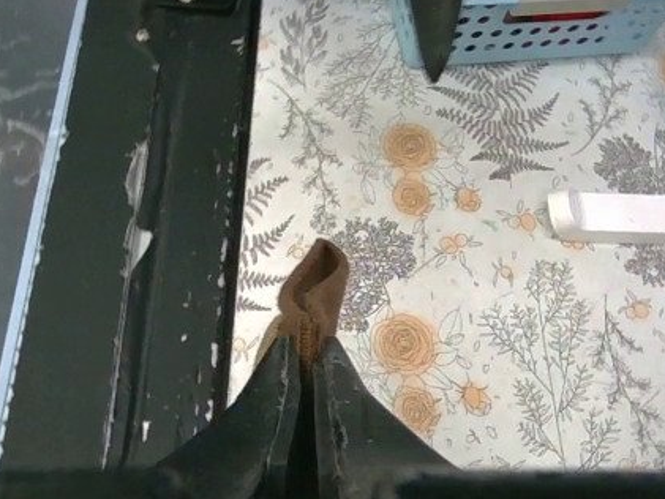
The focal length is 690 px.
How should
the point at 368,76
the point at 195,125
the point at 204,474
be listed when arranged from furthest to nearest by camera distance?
the point at 368,76, the point at 195,125, the point at 204,474

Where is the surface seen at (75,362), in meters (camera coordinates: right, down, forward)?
(-0.156, 0.068, 0.407)

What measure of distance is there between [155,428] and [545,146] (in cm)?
33.7

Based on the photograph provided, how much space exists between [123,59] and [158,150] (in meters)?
0.08

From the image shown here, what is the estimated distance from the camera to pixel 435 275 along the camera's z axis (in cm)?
45.8

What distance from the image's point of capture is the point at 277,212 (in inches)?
18.29

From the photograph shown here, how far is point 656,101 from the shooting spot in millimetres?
535

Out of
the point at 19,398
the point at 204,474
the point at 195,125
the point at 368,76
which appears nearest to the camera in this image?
the point at 204,474

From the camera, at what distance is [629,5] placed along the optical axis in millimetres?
487

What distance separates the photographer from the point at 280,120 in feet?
1.62

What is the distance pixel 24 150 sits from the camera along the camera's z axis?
46.1cm

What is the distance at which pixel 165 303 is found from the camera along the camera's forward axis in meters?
0.43

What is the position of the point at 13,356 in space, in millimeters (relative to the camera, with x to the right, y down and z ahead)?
(-193, 65, 405)

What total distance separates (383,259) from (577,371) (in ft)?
0.47

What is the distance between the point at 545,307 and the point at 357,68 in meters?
0.22

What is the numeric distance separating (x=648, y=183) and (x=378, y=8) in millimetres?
244

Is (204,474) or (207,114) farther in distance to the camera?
(207,114)

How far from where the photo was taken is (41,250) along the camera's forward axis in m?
0.43

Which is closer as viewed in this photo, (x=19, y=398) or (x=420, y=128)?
(x=19, y=398)

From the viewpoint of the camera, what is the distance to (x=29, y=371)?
40.1cm

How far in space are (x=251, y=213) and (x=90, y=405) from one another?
0.524 ft

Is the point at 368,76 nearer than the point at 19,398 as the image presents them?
No

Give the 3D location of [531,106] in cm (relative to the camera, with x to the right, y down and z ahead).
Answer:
(14.9, -10.7, 52.2)
